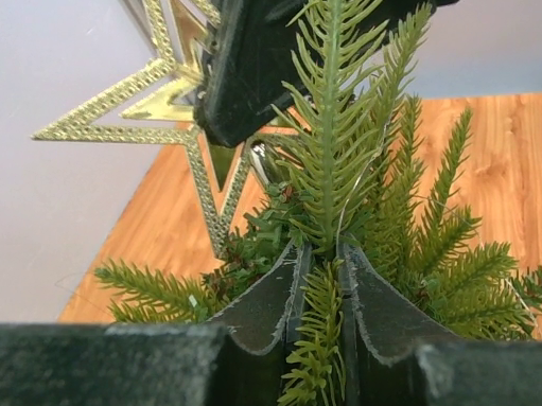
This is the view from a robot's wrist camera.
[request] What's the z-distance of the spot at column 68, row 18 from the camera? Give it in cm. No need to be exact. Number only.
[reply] 72
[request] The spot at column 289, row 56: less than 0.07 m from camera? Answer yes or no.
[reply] no
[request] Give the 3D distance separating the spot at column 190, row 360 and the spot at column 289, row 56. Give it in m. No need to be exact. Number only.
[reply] 0.11
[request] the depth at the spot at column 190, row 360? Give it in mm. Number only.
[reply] 35
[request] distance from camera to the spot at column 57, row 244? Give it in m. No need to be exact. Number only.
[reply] 0.71
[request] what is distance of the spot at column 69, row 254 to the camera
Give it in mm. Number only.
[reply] 734
